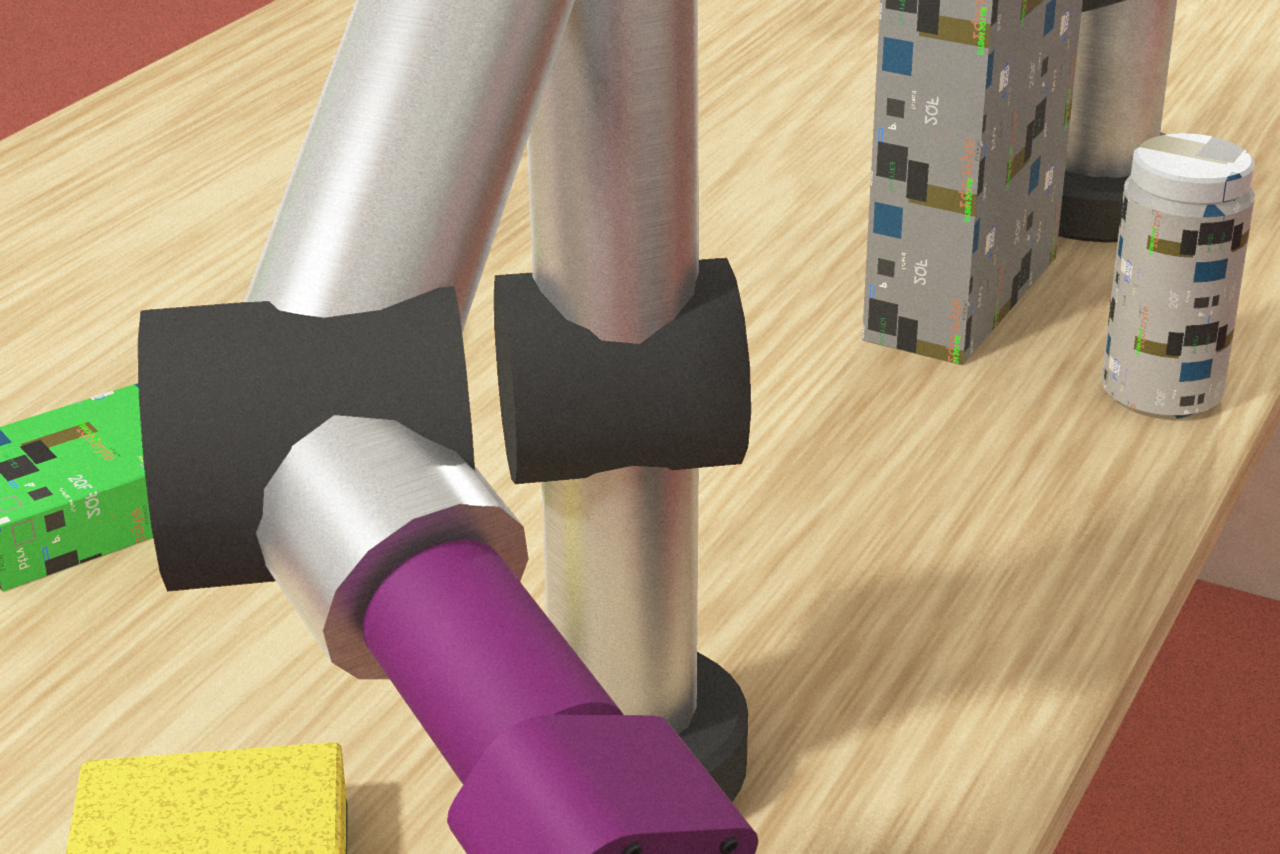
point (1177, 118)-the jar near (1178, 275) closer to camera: jar near (1178, 275)
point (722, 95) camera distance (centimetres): 158
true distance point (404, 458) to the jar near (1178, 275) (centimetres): 66
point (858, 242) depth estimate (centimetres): 136
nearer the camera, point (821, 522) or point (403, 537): point (403, 537)
